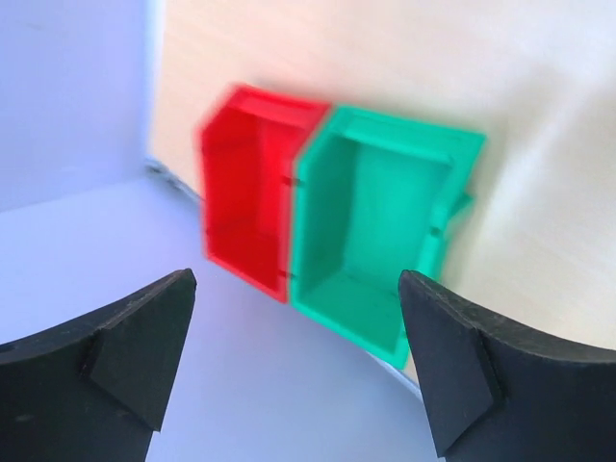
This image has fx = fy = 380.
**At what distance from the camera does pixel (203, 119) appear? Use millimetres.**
497

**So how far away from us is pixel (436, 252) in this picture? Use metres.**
0.287

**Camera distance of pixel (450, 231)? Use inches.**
12.9

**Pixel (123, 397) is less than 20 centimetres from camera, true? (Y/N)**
Y

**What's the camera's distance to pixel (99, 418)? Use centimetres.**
8.5

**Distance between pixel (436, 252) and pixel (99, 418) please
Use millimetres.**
250

